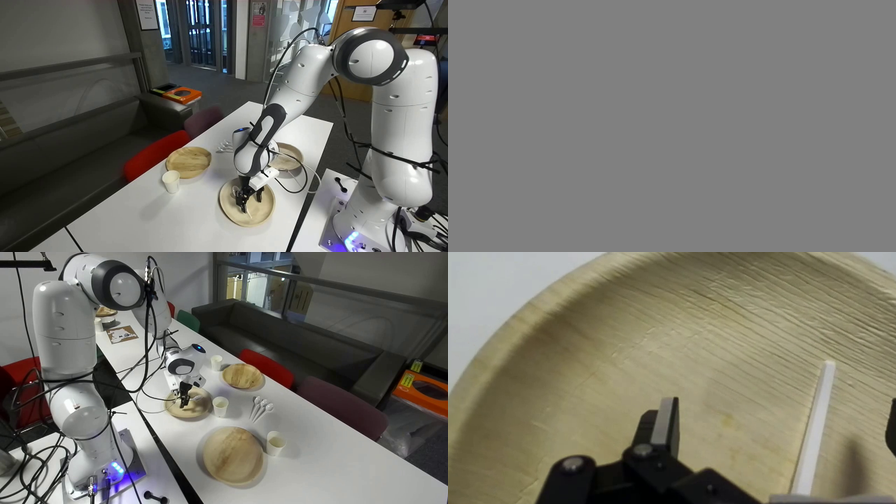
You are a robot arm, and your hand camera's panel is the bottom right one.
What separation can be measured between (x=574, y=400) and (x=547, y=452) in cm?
2.4

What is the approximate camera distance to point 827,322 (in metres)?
0.178

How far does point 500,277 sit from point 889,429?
0.582 ft

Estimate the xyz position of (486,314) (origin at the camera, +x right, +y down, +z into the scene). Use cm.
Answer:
(-8.1, -2.8, 18.9)

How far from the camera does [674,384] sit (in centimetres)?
18.2

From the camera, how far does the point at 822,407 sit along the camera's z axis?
0.181 m

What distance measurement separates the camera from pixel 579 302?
0.162 m

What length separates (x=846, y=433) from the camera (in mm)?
183

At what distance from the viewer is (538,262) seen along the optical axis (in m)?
0.189

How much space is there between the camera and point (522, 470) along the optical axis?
0.177 m

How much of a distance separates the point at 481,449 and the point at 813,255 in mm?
152

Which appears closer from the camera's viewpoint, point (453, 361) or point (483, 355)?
point (483, 355)

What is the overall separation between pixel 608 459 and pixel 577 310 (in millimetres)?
65

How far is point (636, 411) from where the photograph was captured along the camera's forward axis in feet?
0.596

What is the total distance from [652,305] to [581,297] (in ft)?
0.096

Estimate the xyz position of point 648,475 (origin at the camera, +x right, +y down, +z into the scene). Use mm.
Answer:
(-6, 25, 107)

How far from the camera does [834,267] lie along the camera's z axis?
0.165m

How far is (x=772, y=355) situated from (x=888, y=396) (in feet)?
0.187

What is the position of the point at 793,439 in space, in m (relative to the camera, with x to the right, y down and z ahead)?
(0.056, 0.028, 0.184)

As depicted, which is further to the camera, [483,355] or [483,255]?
[483,255]
